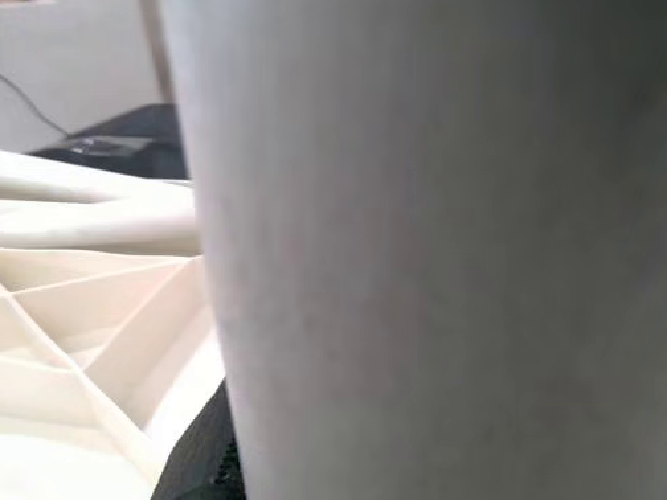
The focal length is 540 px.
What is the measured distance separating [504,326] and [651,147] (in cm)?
2.1

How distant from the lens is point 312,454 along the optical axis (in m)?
0.06

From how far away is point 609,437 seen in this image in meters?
0.05

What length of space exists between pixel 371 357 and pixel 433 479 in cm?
1.5

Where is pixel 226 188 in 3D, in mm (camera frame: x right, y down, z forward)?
(-12, -7, 61)

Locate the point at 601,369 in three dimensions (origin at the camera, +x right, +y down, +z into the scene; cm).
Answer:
(2.7, 1.2, 5.2)

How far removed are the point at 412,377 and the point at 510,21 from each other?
3.5cm

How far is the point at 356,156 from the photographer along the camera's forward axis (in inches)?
2.06

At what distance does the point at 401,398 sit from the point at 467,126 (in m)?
0.03

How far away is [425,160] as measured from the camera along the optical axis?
0.164 feet

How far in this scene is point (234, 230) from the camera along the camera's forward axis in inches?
2.40

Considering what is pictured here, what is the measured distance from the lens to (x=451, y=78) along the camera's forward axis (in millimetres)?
48

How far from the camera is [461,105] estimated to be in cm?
4.8

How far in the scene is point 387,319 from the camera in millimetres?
54

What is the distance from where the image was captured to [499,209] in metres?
0.05

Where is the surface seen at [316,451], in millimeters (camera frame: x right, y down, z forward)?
(-2, 23, 60)
